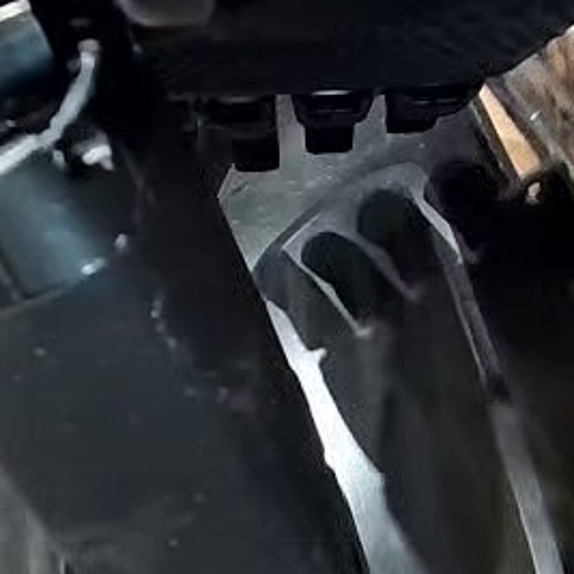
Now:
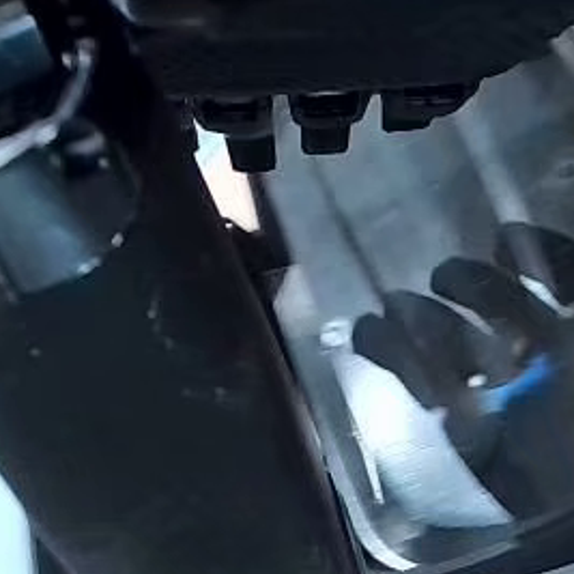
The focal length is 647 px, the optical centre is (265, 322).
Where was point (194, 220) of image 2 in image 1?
on the gripper
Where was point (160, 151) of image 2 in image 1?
on the gripper
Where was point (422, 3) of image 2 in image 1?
on the gripper
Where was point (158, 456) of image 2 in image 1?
on the gripper
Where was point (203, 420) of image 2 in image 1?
on the gripper
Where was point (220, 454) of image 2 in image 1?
on the gripper
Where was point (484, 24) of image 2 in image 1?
on the gripper
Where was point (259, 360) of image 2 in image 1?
on the gripper
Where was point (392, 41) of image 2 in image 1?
on the gripper
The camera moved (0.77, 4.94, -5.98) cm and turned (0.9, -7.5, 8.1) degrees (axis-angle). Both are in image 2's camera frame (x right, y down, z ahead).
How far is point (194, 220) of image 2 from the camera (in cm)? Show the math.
Same point in image 1: it moves with the camera, so can't triangulate
Estimated depth ≈ 6.6 cm
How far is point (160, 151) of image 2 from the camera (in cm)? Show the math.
Same point in image 1: it moves with the camera, so can't triangulate
Estimated depth ≈ 6.2 cm
